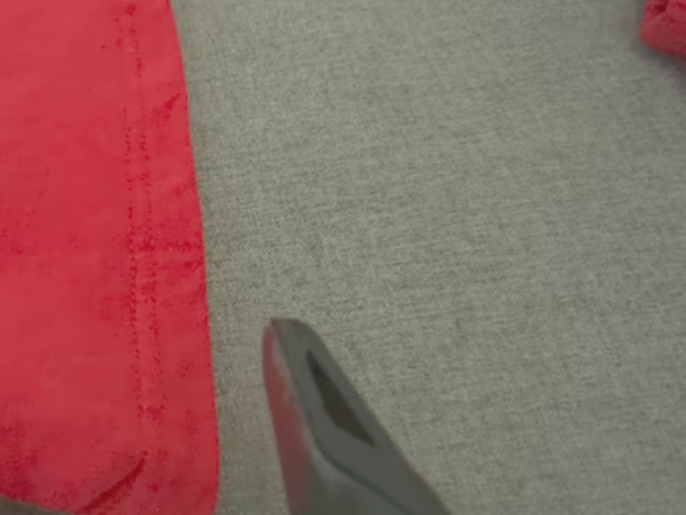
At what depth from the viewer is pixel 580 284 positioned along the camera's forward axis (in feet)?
0.628

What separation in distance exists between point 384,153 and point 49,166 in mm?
86

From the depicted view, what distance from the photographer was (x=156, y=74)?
21.1 cm

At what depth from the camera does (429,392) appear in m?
0.172

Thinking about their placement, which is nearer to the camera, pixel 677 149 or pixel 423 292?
pixel 423 292

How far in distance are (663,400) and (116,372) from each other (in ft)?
0.371

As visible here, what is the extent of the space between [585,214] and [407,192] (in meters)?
0.041

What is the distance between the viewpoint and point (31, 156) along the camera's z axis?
18.9 centimetres

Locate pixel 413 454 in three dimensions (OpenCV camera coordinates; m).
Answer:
(0.014, 0.040, 0.165)

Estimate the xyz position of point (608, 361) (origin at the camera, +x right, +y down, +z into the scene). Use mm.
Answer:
(54, 22, 182)

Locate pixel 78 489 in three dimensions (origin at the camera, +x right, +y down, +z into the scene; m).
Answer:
(-0.048, 0.044, 0.137)

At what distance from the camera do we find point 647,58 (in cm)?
23.8

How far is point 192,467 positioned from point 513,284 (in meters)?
0.085

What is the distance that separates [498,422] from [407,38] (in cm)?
11.6

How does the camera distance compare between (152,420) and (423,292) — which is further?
(423,292)

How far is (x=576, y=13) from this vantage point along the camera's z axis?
0.813 ft

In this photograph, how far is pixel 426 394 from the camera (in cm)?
17.2

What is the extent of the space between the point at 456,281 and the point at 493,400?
2.9 centimetres

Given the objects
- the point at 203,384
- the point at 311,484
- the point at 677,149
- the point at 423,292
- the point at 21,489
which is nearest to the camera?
the point at 311,484

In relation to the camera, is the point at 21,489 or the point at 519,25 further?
the point at 519,25

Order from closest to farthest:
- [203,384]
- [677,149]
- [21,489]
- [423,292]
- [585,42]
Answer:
[21,489] < [203,384] < [423,292] < [677,149] < [585,42]

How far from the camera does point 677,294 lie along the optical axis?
0.634ft

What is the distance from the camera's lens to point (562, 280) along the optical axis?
191 millimetres
